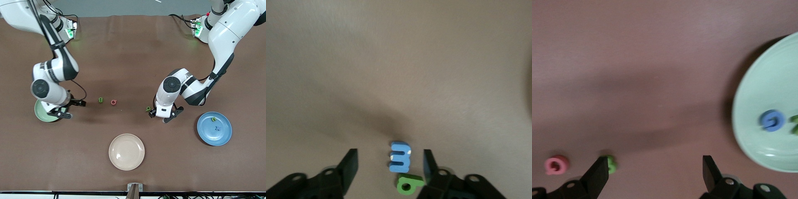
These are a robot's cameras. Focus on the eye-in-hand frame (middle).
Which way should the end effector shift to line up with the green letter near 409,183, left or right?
right
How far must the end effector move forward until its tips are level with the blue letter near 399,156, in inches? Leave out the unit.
1.1
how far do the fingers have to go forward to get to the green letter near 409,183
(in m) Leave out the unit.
0.030
